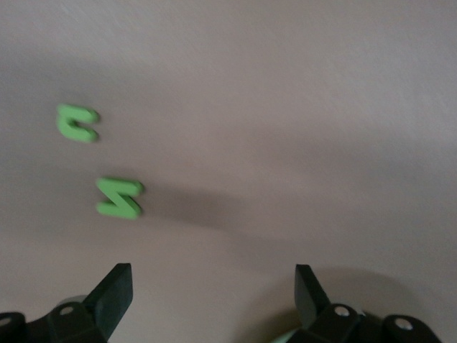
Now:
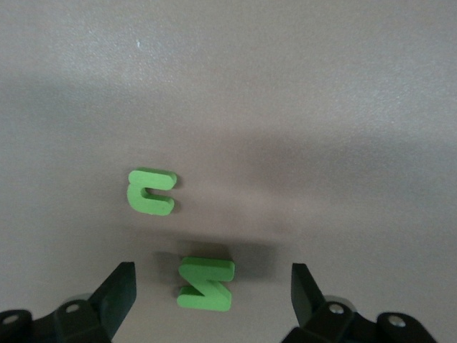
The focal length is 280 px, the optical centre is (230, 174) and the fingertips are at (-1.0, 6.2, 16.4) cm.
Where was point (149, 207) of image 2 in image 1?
[73, 134]
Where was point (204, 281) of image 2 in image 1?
[115, 194]
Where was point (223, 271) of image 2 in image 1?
[129, 187]
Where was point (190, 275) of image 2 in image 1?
[105, 189]
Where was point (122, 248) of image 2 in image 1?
[49, 164]
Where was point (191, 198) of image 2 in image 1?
[108, 131]
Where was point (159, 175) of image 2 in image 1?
[82, 111]
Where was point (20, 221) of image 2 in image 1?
out of view
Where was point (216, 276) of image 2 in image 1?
[124, 190]
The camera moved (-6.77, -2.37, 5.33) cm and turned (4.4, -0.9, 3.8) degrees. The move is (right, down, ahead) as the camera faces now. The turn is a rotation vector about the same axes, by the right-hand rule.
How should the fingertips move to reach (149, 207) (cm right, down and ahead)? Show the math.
Same point in image 1: (73, 134)
Lens distortion: small
With the camera's turn undone = (73, 134) rotated by (-4.4, 0.9, -3.8) degrees = (78, 166)
Parallax in x = 78 - 149 = -71 px
Pixels from centre = 78 - 230 = -152 px
Depth = (focal length * move right - pixels from centre * move ahead) / parallax = (280 * (-6.77) - (-152) * 5.33) / (-71) = (-1895.6 - (-810.16)) / (-71) = -1085.44 / (-71) = 15.3 cm
Right of the camera = (x - centre x) * depth / focal length = (149 - 230) * 15.3 / 280 = -4.4 cm
Down from the camera = (y - centre y) * depth / focal length = (207 - 174) * 15.3 / 280 = 1.8 cm
Offset = (right, down, depth) - fingertips = (-4.4, 1.8, 15.3) - (-1.0, 6.2, 16.4) = (-3.4, -4.4, -1.1) cm
If I closed now, would that point be between the fingertips? no
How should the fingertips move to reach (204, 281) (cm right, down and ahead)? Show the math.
Same point in image 1: (115, 194)
Lens distortion: small
With the camera's turn undone = (115, 194) rotated by (-4.4, 0.9, -3.8) degrees = (121, 223)
Parallax in x = 121 - 204 = -83 px
Pixels from centre = 121 - 230 = -109 px
Depth = (focal length * move right - pixels from centre * move ahead) / parallax = (280 * (-6.77) - (-109) * 5.33) / (-83) = (-1895.6 - (-580.97)) / (-83) = -1314.63 / (-83) = 15.8 cm
Right of the camera = (x - centre x) * depth / focal length = (204 - 230) * 15.8 / 280 = -1.5 cm
Down from the camera = (y - centre y) * depth / focal length = (281 - 174) * 15.8 / 280 = 6.0 cm
Offset = (right, down, depth) - fingertips = (-1.5, 6.0, 15.8) - (-1.0, 6.2, 16.4) = (-0.5, -0.2, -0.6) cm
If I closed now, would that point be between the fingertips? yes
